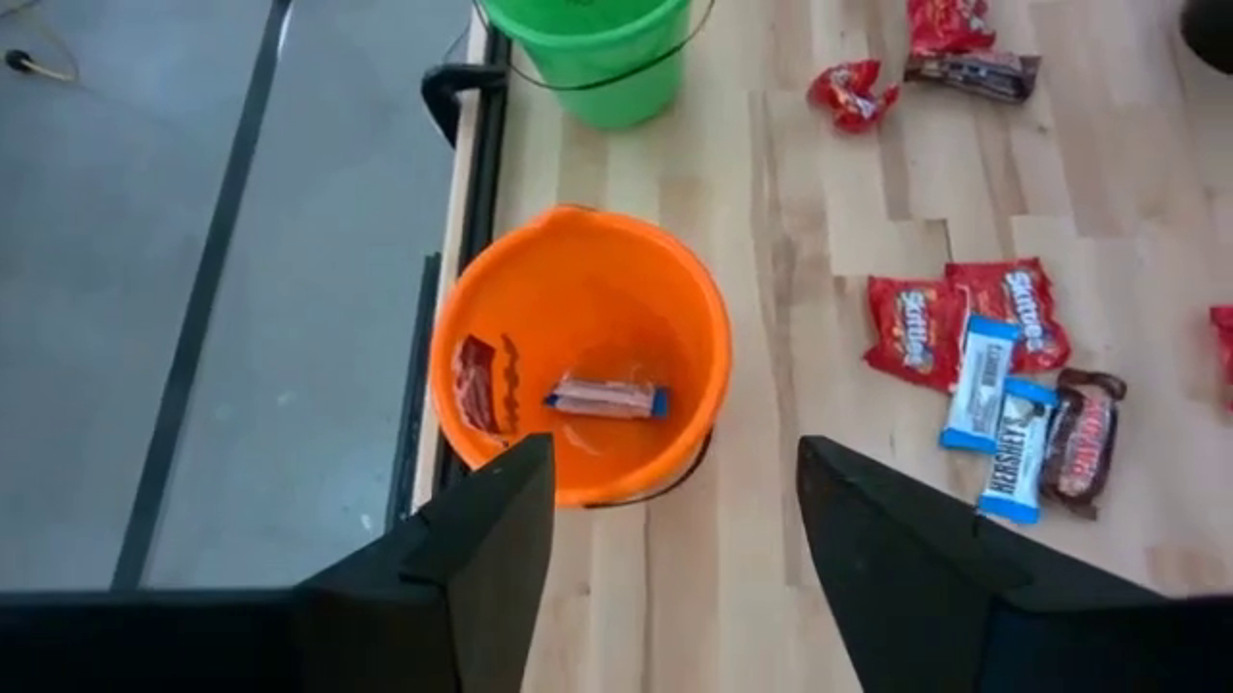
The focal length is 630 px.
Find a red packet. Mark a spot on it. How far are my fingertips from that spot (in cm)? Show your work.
Where the fingertips would meet: pixel (679, 462), depth ≈ 11.0 cm
Red packet: pixel (1008, 287), depth ≈ 44.1 cm
Ahead = object depth − fingertip depth = 44.1 − 11.0 = 33.1 cm
Right of the fingertips ≈ 26.5 cm
Down from the fingertips ≈ -6.5 cm
Straight-line distance = √(ahead² + right² + down²) = √(33.1² + 26.5² + (-6.5)²) = 42.9 cm
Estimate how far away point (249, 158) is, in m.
1.721
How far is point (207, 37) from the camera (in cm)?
189.4
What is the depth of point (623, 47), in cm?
41.6
